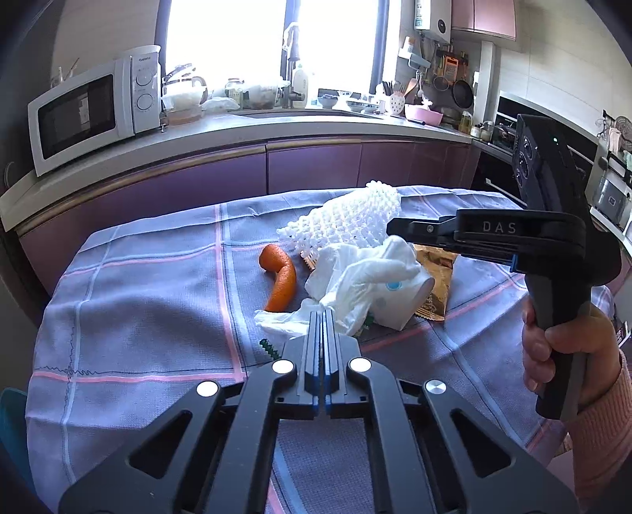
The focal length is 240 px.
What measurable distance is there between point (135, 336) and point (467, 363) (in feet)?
0.915

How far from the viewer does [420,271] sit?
175 millimetres

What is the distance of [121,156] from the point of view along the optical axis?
0.350 metres

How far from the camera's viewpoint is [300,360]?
0.292 feet

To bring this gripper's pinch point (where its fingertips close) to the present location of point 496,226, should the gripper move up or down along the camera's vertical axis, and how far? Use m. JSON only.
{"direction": "up", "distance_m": 0.050}

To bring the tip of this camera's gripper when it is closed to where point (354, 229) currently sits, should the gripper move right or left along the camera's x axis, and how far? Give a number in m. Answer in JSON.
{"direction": "right", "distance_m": 0.030}

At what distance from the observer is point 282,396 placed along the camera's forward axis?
0.070 m

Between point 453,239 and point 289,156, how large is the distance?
55.0cm

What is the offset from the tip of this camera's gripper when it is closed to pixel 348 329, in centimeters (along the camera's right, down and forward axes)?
(1.9, 1.1, 1.4)

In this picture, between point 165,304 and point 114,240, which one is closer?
point 165,304

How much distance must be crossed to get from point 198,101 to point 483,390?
93.8cm

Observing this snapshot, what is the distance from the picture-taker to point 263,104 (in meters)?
0.900

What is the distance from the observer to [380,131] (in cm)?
74.7

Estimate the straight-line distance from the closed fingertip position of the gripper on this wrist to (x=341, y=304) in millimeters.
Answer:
24

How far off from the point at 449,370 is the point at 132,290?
29.4 cm

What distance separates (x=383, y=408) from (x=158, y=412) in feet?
0.486

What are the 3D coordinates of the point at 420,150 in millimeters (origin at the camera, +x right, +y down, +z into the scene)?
(447, -464, 932)

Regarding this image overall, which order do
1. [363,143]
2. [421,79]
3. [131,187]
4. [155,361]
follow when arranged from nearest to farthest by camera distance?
1. [155,361]
2. [131,187]
3. [363,143]
4. [421,79]

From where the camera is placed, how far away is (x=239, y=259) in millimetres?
244

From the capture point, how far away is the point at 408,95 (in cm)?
129.2

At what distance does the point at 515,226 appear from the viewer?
9.4 cm

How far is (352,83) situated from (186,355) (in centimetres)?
169.0

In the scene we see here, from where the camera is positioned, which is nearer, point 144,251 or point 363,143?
point 144,251

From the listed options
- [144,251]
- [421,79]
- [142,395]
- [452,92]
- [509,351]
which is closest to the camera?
[142,395]

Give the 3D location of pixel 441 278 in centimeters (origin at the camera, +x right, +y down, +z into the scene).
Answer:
(12.8, 2.3, 23.1)

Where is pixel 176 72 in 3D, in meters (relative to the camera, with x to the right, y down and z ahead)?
(-0.556, -0.715, 0.624)

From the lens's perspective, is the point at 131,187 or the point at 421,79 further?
the point at 421,79
